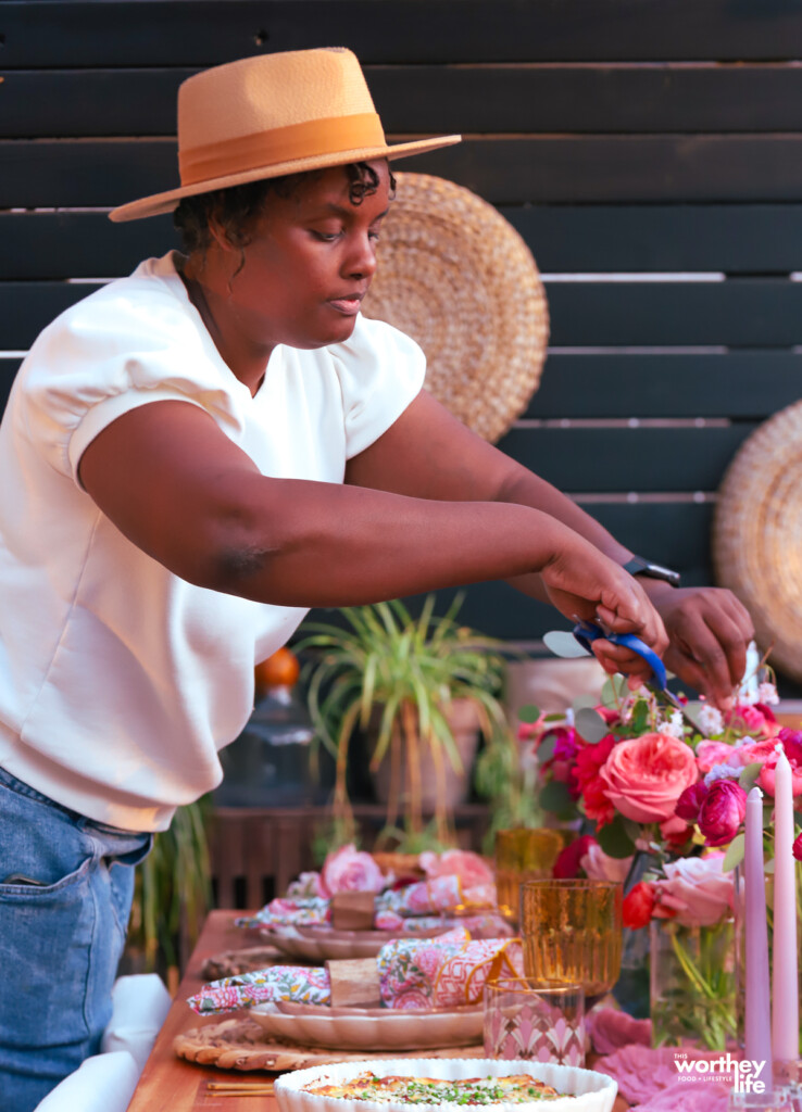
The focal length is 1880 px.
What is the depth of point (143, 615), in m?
1.739
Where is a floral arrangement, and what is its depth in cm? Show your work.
Position in the image: (666, 830)
Endpoints: (640, 690), (710, 1047)
Size in pixels = √((710 - 640)² + (1047 - 690)²) = 364 px
Real size ≈ 33.4 cm
Distance from the camera = focal length · real size / size in pixels = 1880 · 33.4 / 364 = 172.5 cm
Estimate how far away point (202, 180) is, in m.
1.679
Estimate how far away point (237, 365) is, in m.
1.809
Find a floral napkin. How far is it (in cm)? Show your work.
Position in the image: (397, 977)
Endpoints: (187, 1001), (521, 961)
Size in pixels = √((521 - 187)² + (1001 - 961)²) = 336 px
Real size ≈ 31.2 cm
Distance from the camera = focal length · real size / size in pixels = 1880 · 31.2 / 336 = 174.6 cm
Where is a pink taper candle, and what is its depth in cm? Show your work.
Position in the image: (785, 923)
Endpoints: (780, 745), (787, 1061)
Size in pixels = √((787 - 780)² + (1061 - 745)²) = 316 px
Real size ≈ 22.5 cm
Distance from the camera = focal length · real size / size in pixels = 1880 · 22.5 / 316 = 133.9 cm
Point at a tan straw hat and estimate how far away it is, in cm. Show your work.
Position in the image: (273, 124)
Endpoints: (109, 214), (460, 137)
Size in pixels = √((460 - 109)² + (214 - 137)²) = 359 px
Real size ≈ 31.4 cm
Distance from the camera = focal length · real size / size in pixels = 1880 · 31.4 / 359 = 164.4 cm
